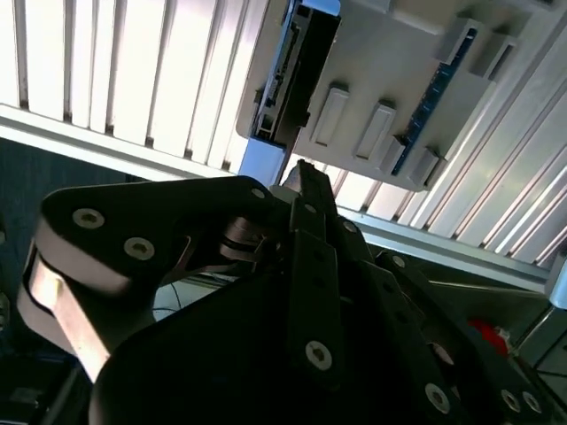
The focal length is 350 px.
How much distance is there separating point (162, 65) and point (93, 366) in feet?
0.987

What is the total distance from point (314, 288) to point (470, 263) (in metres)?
0.416

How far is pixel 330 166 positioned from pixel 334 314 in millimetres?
297

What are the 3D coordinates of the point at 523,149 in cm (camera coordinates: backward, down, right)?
(-35.0, -6.2, 24.3)

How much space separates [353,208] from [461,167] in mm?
118

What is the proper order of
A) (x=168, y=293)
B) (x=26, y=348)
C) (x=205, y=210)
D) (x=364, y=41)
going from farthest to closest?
(x=26, y=348), (x=168, y=293), (x=364, y=41), (x=205, y=210)

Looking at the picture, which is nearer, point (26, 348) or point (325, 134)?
point (325, 134)

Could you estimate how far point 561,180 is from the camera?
1.211 feet

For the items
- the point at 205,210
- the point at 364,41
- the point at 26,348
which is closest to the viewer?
the point at 205,210

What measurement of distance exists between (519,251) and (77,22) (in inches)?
20.53

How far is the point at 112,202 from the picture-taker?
0.083m

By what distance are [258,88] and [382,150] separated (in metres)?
0.133

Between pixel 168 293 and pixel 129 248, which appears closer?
pixel 129 248

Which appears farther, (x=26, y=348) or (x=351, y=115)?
(x=26, y=348)

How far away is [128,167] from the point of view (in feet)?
1.195

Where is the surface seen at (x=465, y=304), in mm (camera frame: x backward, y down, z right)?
(-1452, 391, 764)

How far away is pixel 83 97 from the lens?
32.7 centimetres

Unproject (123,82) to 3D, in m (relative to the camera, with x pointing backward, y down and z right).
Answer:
(-0.320, -0.118, -0.146)

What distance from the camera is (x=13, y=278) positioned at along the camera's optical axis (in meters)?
1.546

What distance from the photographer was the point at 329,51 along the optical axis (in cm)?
16.5

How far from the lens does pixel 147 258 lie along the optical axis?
0.073 m

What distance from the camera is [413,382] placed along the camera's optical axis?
0.067 metres

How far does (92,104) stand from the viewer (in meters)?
0.333
